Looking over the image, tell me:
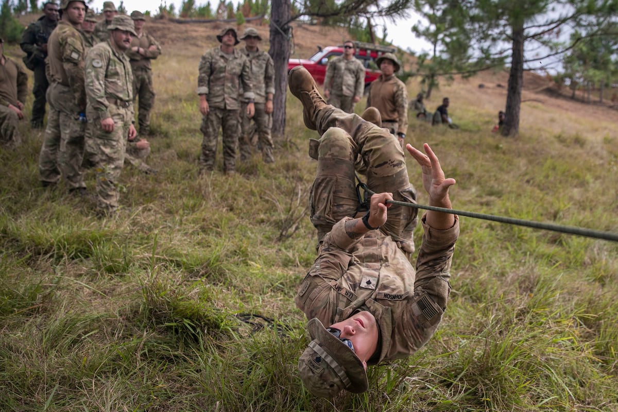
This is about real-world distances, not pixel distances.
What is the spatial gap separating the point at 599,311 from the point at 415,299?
2.14m

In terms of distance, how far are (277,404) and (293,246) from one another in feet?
6.58

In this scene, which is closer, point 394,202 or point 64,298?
point 394,202

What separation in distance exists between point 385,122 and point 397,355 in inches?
179

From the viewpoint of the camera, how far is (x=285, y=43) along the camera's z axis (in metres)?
6.64

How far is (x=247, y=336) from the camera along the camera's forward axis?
265 cm

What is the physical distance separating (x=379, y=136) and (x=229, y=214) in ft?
6.91

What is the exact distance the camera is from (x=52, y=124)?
4.44 m

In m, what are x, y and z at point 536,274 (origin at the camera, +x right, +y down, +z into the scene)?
(2.05, 0.62, 3.68)

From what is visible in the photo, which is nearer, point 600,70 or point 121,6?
point 121,6

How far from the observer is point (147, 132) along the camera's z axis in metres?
6.83

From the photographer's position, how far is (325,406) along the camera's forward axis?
2113 millimetres

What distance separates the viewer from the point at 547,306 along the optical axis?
3270 millimetres

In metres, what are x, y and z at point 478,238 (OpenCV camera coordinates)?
(1.84, 0.35, 4.44)

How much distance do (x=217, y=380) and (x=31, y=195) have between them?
3.12 meters

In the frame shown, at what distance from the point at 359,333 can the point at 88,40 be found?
172 inches

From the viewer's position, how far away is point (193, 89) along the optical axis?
10008 millimetres

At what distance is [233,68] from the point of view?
5.46m

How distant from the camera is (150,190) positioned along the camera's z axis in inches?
179

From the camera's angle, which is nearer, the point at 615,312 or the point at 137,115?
the point at 615,312

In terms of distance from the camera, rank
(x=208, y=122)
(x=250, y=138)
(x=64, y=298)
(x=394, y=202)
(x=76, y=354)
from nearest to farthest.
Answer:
(x=394, y=202) → (x=76, y=354) → (x=64, y=298) → (x=208, y=122) → (x=250, y=138)

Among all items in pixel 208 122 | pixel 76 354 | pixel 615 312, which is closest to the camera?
pixel 76 354

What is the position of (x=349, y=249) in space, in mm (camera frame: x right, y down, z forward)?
(246, 262, 2496)
